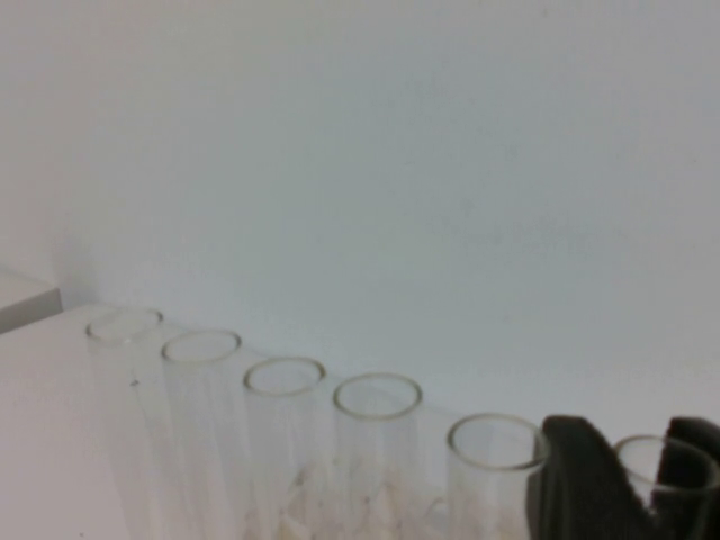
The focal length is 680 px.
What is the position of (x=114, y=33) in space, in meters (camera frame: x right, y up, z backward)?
(-0.156, 0.161, -0.452)

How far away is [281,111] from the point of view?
39.5cm

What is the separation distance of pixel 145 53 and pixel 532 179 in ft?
0.879

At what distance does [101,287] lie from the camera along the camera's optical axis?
21.85 inches

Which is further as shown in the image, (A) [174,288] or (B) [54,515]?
(A) [174,288]

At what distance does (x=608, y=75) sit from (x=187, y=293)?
1.058ft

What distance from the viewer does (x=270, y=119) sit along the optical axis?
0.401 m

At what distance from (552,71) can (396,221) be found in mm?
112

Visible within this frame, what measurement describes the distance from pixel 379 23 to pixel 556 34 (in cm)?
9.1

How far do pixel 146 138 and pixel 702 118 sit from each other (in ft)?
1.121

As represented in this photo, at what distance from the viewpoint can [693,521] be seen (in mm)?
105

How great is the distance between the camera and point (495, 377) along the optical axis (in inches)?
14.51

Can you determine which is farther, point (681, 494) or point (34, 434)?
point (34, 434)

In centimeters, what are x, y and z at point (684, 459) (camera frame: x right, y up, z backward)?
(5.2, -2.8, -10.7)

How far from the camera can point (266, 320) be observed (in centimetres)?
45.8

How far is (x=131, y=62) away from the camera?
0.453m

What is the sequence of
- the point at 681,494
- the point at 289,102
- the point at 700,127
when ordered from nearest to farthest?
the point at 681,494 < the point at 700,127 < the point at 289,102

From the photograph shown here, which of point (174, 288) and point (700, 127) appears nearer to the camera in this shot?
point (700, 127)

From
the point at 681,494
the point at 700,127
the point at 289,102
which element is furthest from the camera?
the point at 289,102

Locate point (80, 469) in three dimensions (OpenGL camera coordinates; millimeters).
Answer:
(-147, -105, -373)

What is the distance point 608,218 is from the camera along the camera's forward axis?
308mm

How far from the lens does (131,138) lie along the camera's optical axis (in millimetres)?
476

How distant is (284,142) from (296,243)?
0.203 feet
